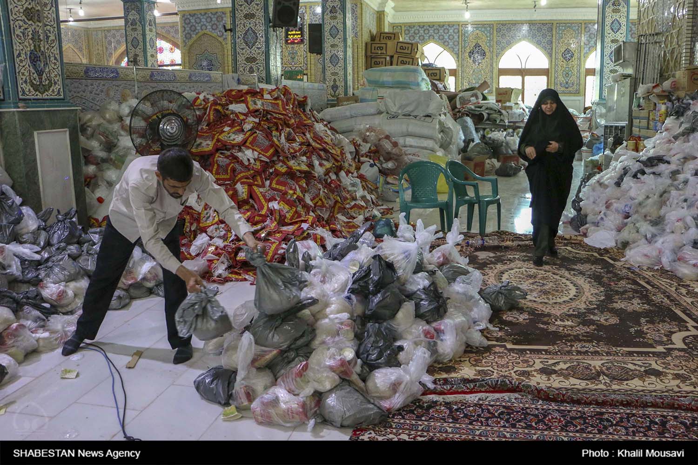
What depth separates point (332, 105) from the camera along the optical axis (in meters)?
12.3

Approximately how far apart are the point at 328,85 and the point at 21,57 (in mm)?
8277

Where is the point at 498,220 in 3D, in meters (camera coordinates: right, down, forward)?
(1.52, -0.13, 6.23)

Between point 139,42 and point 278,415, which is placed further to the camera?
point 139,42

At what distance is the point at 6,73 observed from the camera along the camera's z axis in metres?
4.68

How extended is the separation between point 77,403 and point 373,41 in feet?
41.7

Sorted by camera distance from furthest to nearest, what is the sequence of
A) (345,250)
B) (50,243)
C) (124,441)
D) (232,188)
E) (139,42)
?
(139,42) → (232,188) → (50,243) → (345,250) → (124,441)

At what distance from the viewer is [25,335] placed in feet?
11.4

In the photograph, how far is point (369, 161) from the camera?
8.56 meters

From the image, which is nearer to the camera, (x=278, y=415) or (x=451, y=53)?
(x=278, y=415)

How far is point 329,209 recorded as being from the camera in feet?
20.8

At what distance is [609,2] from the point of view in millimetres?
13273

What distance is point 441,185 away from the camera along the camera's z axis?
29.9 ft

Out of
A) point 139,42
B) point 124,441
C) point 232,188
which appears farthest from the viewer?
point 139,42

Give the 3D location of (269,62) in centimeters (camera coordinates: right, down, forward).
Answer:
(-124, -264, 947)

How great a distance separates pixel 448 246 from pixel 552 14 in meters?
16.9

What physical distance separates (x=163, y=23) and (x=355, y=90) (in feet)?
27.5

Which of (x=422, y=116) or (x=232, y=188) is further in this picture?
(x=422, y=116)

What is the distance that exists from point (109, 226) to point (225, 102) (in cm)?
355

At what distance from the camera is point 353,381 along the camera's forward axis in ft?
9.19

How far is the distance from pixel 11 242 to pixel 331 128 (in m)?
5.04

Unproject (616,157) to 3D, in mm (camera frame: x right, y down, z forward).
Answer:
(3223, -905, 7348)

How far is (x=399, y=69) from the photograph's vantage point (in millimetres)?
11562
